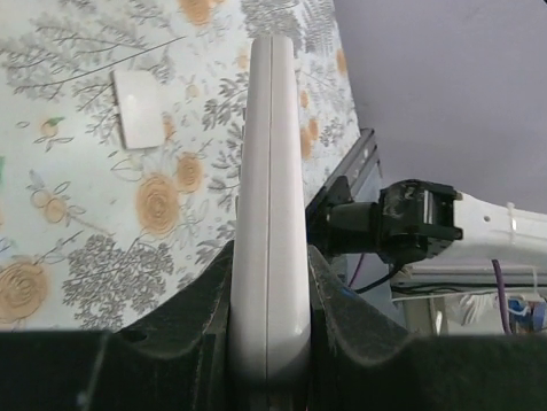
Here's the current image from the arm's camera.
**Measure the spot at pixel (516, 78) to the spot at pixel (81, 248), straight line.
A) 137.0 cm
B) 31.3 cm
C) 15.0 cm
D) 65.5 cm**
D

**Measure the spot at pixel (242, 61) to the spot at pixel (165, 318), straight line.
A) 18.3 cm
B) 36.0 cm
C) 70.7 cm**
B

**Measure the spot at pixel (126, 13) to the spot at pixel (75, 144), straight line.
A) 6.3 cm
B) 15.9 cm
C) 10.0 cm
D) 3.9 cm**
C

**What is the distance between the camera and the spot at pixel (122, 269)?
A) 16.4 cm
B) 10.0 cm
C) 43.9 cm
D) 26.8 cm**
D

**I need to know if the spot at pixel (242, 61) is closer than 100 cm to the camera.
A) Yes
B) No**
A

